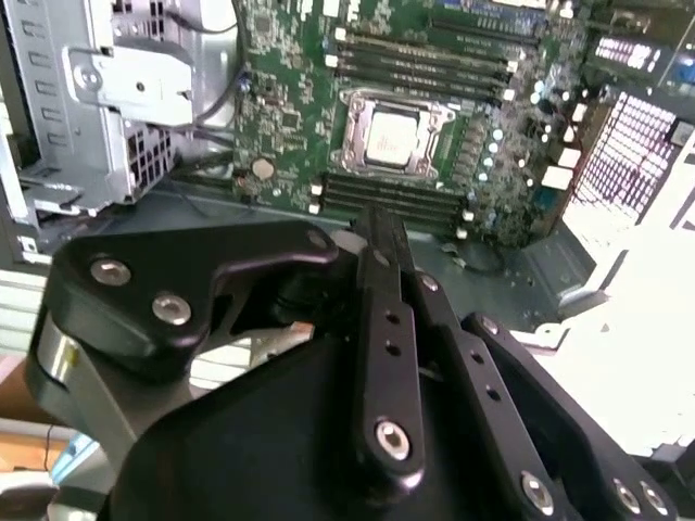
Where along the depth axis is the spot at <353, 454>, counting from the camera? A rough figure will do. 6 cm.
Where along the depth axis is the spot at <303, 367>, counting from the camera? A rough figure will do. 8 cm.
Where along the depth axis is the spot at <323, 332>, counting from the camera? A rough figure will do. 11 cm.
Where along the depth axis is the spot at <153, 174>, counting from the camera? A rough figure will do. 39 cm.
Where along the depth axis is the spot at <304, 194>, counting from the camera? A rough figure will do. 43 cm.
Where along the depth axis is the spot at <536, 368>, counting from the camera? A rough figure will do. 11 cm.
